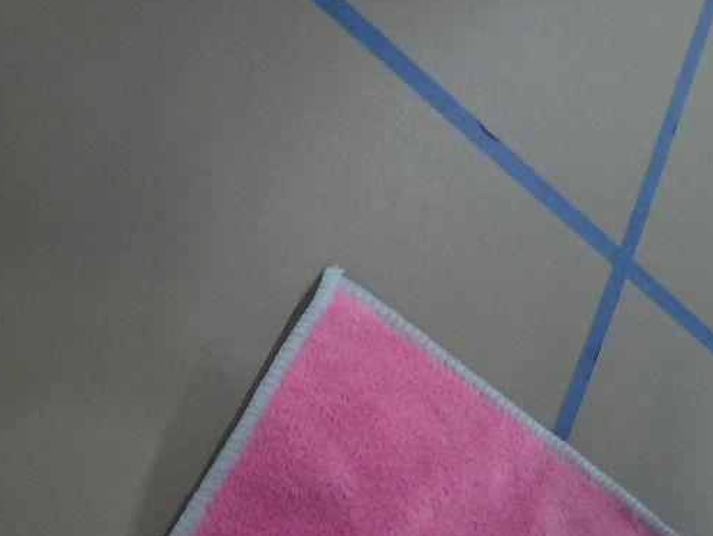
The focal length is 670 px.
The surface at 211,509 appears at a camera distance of 21.6 cm.
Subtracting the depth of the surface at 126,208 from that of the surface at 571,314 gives 9.1 cm.
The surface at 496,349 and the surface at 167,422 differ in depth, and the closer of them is the surface at 167,422.
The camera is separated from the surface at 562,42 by 32.1 cm.
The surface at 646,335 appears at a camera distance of 33.1 cm.
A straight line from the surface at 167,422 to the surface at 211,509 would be 3.2 cm long.
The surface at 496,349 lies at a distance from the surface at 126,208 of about 16.0 cm.
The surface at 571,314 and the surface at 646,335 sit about 5.1 cm from each other.
